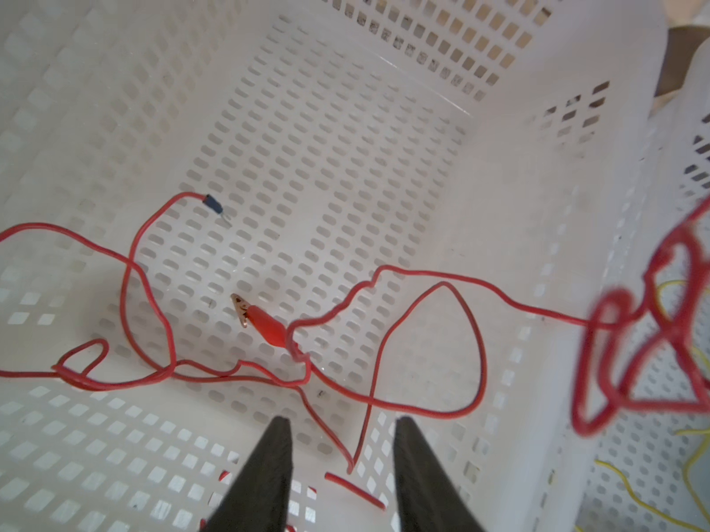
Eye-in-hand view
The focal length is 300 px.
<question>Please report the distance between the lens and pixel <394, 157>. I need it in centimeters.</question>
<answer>22.7 centimeters.</answer>
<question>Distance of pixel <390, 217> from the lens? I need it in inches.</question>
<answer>8.7 inches.</answer>
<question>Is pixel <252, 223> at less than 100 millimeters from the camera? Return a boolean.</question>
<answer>False</answer>
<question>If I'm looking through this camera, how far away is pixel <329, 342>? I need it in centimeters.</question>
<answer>20.6 centimeters.</answer>
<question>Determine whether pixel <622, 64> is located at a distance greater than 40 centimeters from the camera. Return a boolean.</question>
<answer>False</answer>
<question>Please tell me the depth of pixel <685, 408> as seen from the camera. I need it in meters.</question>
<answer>0.257 meters.</answer>
